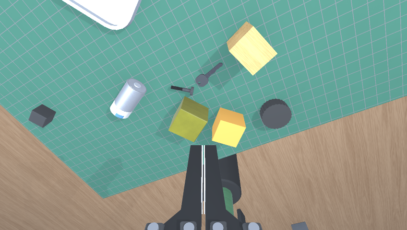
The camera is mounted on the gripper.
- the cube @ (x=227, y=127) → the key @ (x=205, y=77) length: 8.7 centimetres.
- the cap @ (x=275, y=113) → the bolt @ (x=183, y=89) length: 15.3 centimetres.
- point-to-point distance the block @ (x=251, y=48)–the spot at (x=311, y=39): 11.1 centimetres.
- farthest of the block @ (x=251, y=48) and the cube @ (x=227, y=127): The cube.
